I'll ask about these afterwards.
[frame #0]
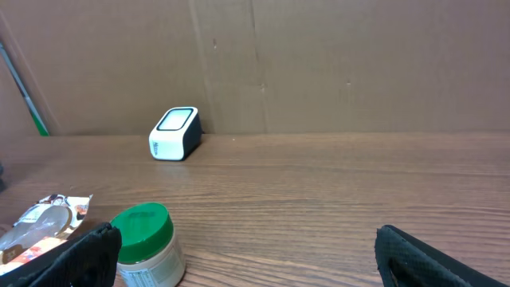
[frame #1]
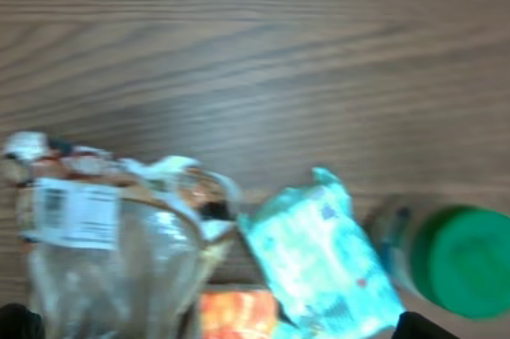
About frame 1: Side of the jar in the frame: right.
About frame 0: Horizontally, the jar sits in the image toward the left.
